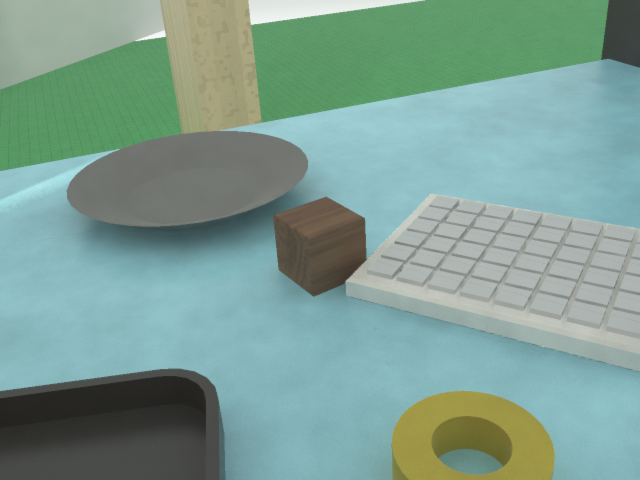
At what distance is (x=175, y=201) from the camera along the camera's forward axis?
540 mm

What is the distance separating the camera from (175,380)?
32.7cm

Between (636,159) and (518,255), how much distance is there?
0.714 ft

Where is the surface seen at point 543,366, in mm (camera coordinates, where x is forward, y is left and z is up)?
(346, -112, -63)

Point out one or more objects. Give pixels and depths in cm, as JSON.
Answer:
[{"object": "cube", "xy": [319, 244], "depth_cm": 40.1}]

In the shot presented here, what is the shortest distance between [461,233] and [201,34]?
1.616 meters

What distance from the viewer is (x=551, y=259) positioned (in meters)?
0.408

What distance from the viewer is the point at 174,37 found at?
2.143 meters

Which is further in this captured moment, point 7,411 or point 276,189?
point 276,189

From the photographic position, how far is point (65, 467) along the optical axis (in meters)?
0.302

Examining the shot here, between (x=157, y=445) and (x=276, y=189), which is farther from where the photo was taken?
(x=276, y=189)

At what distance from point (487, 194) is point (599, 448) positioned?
259 mm

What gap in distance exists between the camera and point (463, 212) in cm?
46.6

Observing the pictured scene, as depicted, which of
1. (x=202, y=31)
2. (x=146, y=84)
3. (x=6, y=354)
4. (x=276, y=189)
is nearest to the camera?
(x=6, y=354)

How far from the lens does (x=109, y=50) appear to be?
4313mm

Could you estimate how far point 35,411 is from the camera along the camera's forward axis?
326 millimetres

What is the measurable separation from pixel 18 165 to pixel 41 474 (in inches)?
101.54

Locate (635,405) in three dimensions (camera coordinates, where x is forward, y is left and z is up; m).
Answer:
(0.318, -0.145, -0.076)
